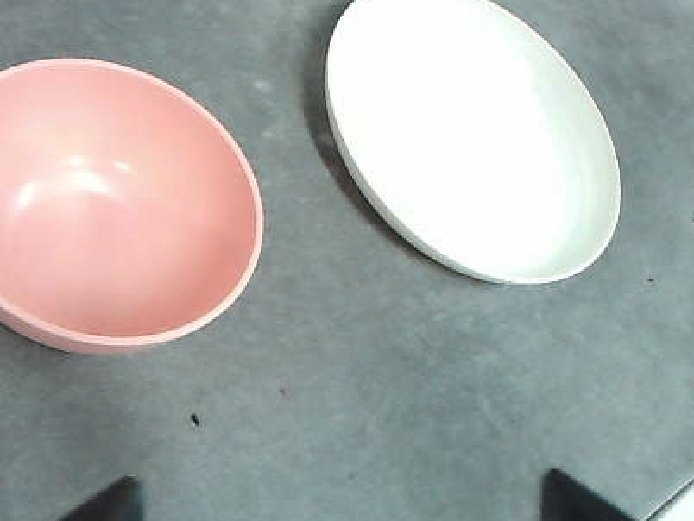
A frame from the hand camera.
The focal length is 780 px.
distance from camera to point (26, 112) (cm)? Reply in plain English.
Relative to the camera, point (26, 112) sits at a depth of 31.0cm.
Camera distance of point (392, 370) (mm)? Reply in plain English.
Looking through the camera, point (392, 370) is about 385mm away.
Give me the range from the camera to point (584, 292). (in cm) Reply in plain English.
From where the picture was taken, point (584, 292) is about 47.4cm away.
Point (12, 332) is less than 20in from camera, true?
yes
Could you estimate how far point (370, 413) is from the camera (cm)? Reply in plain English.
Relative to the camera, point (370, 413) sits at a depth of 36.8cm.
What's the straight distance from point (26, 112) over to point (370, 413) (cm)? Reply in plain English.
In the real scene, point (26, 112) and point (370, 413) are separated by 19.6cm, point to point.
